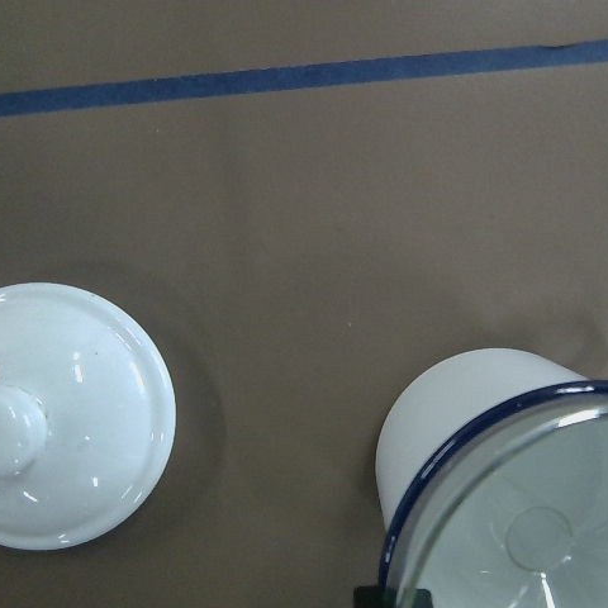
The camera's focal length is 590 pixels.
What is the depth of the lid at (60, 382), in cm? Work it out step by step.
Real size: about 10.5 cm
Endpoints: (60, 285), (60, 547)
Apparent size = 547 - 285 = 262 px
Depth = focal length * real size / apparent size = 590 * 10.5 / 262 = 23.6 cm
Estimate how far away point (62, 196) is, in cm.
24.9
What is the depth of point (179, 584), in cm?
25.2
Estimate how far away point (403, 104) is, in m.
0.251
